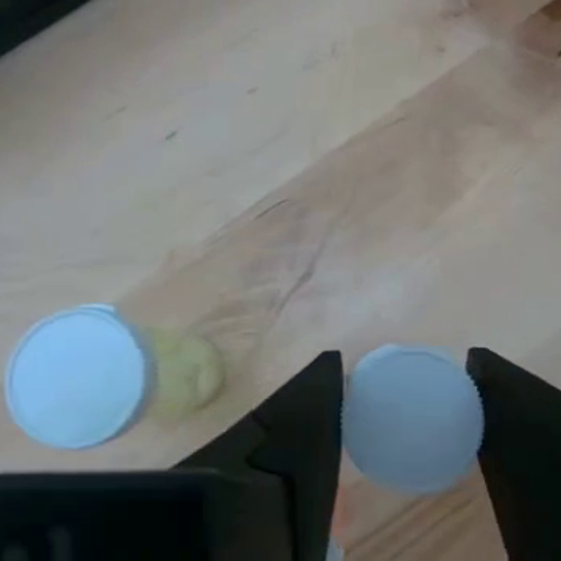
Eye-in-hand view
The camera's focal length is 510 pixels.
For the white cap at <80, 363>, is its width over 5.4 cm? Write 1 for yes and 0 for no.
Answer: 0
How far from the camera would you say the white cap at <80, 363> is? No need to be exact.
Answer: 9 cm.
